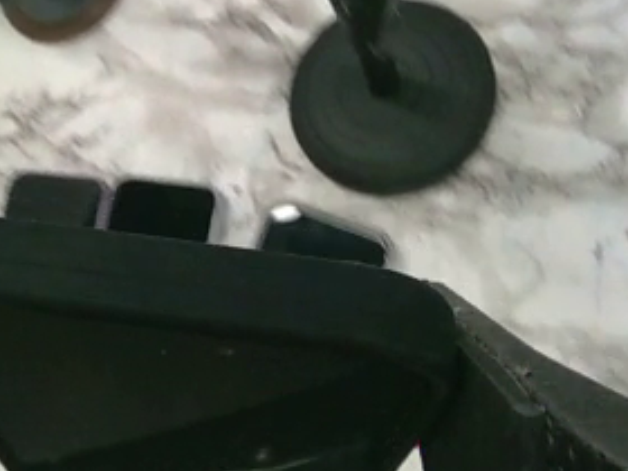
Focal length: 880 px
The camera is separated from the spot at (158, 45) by 53.5 centimeters.
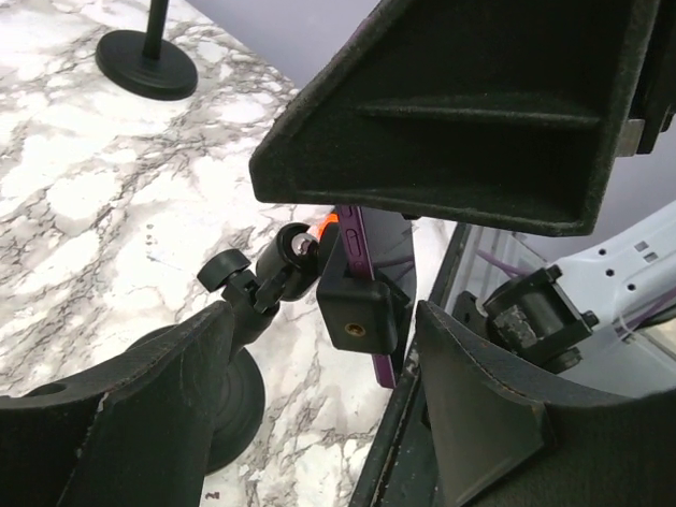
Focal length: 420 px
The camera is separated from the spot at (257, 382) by 33.0 centimeters.
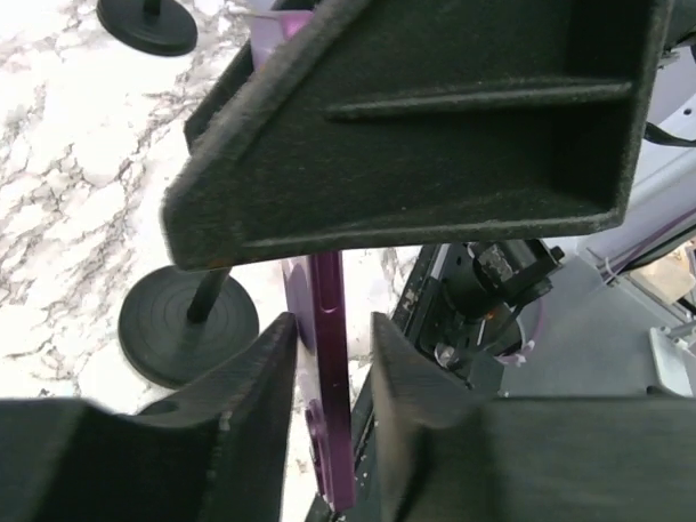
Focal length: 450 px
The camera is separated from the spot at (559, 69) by 7.8 centimeters.
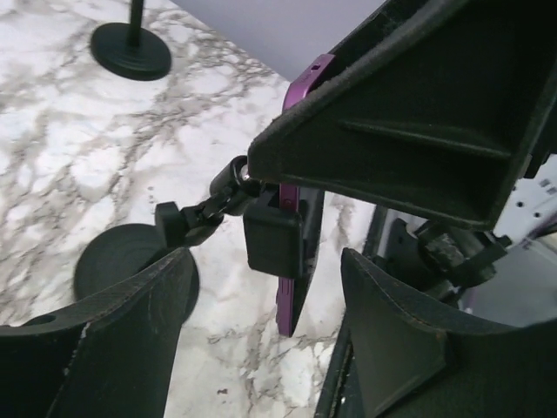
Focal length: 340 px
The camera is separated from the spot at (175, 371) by 30.4 centimeters.
